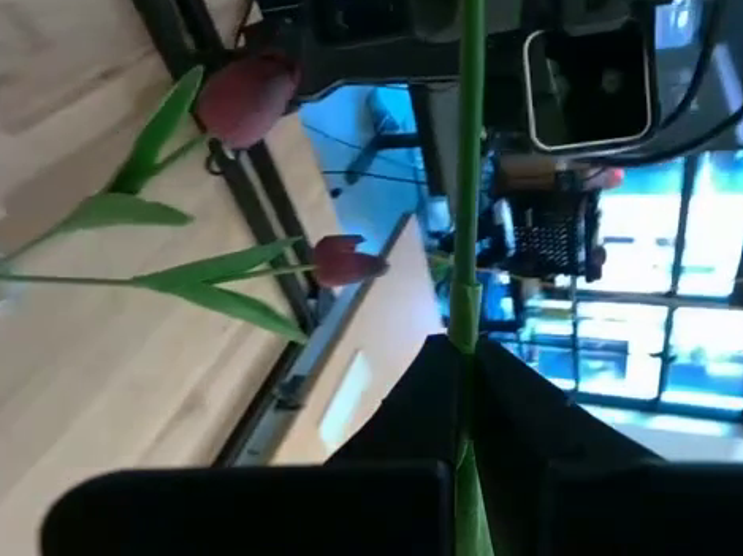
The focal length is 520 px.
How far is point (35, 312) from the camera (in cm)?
43.0
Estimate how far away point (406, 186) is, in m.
3.418
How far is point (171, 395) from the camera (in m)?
0.567
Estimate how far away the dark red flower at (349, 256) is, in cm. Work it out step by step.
True size ≈ 3.1 cm
Edge pixels: (348, 235), (351, 282)
Size in the image = √((351 − 348)² + (282 − 235)²) = 47 px
Distance = focal length × true size ÷ size in the image = 520 × 3.1 ÷ 47 = 34.3 cm
